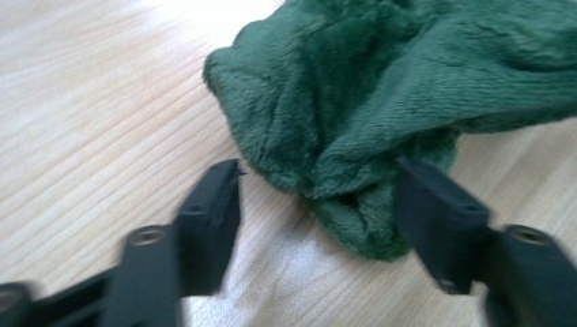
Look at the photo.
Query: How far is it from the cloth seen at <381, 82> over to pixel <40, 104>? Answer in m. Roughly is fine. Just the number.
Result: 0.20
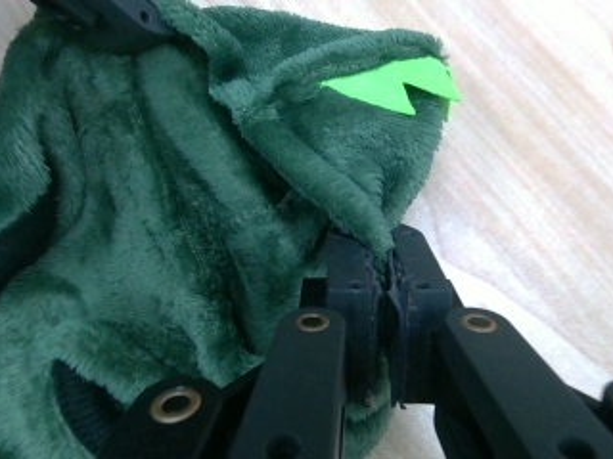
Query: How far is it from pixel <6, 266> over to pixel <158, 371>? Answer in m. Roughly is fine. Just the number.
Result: 0.04
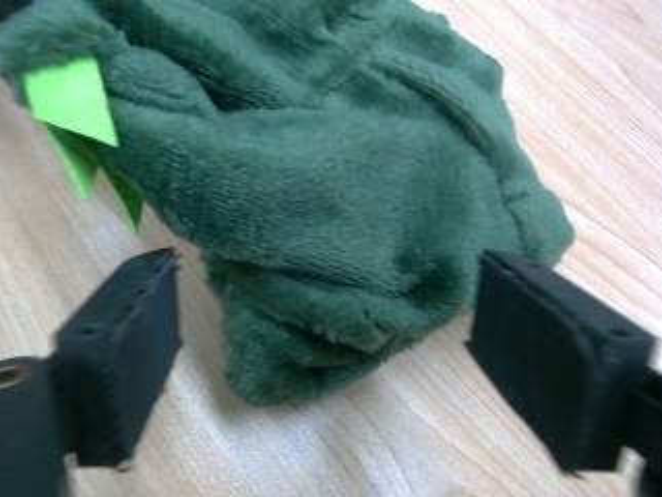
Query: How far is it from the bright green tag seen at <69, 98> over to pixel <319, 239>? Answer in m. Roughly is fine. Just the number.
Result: 0.06
